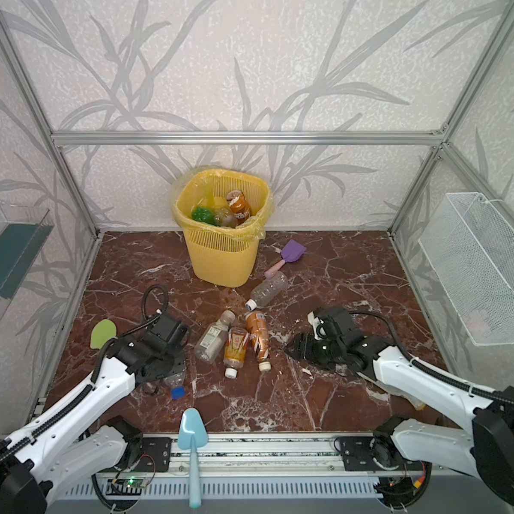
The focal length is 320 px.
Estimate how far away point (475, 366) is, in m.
0.882
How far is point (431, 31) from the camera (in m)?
0.784
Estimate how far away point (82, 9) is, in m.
0.742
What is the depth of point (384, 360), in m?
0.579
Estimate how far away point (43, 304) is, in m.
0.967
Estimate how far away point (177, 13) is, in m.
0.751
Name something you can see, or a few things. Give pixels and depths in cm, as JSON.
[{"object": "clear bottle white cap", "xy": [269, 291], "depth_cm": 99.6}, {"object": "brown Nescafe bottle", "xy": [240, 207], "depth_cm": 100.7}, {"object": "small green Sprite bottle", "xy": [203, 214], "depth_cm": 100.2}, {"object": "gold red tea bottle", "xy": [236, 343], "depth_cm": 88.0}, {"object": "brown coffee bottle", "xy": [256, 324], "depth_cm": 92.0}, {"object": "yellow bin liner bag", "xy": [191, 185], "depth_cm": 96.0}]
